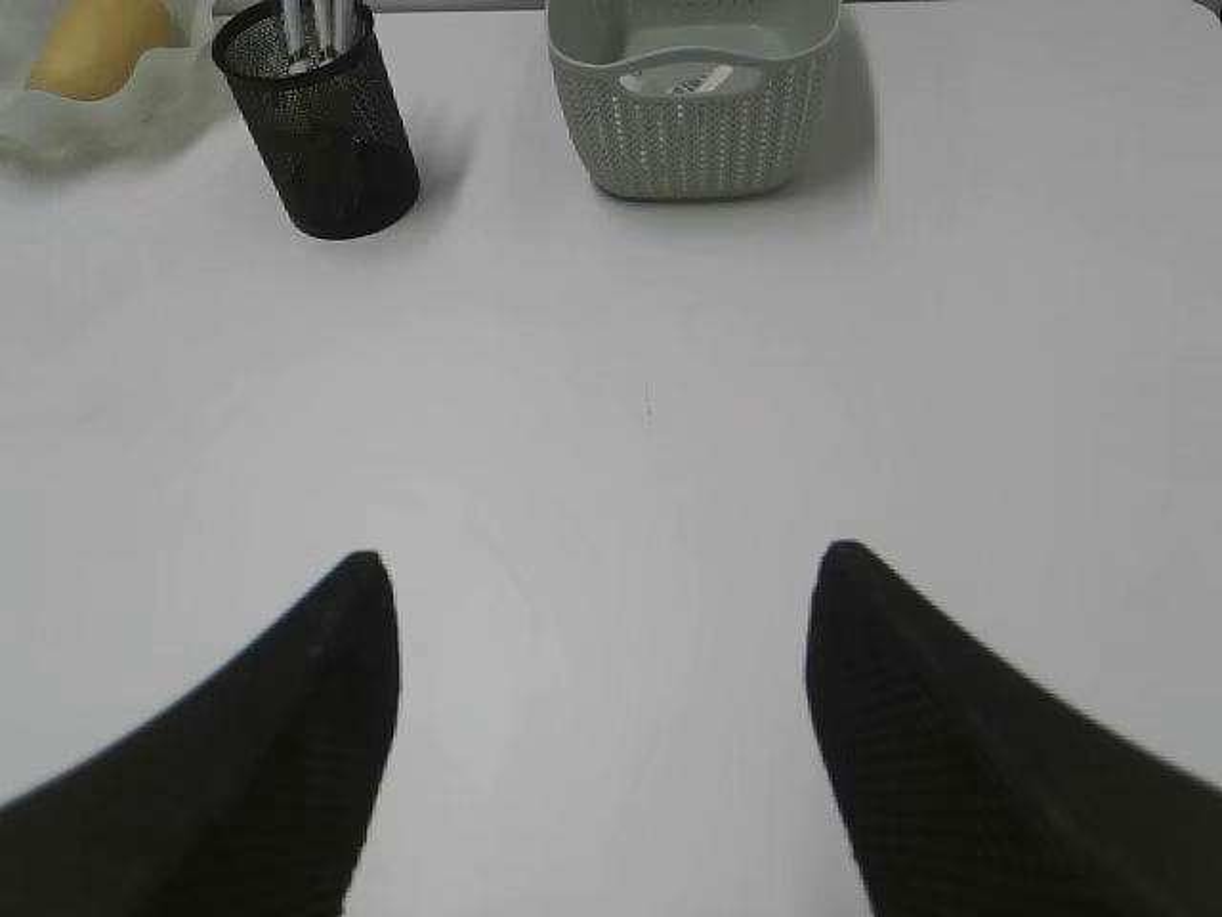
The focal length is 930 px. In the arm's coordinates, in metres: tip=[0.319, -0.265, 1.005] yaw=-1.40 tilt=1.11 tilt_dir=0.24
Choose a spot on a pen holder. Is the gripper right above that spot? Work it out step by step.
Pen holder: pixel (317, 125)
Where the gripper would land: below the image
Gap right in the image ≈ -0.155 m
Gap up in the image ≈ 0.351 m
Image right, in the arm's axes = (cos(yaw), sin(yaw)) = (cos(-1.40), sin(-1.40)) = (0.170, -0.985)
Image up, in the arm's axes = (-sin(yaw), cos(yaw)) = (0.985, 0.170)
Move = gap right × image right + gap up × image up = -0.155 × (0.170, -0.985) + 0.351 × (0.985, 0.170) = (0.319, 0.212) m
New position = tip + move = (0.319, -0.265) + (0.319, 0.212) = (0.638, -0.053) m
Distance to move = √(0.319² + 0.212²) = 0.383 m
Lined up (within 0.02 m)? 0.383 ≥ 0.02, so no
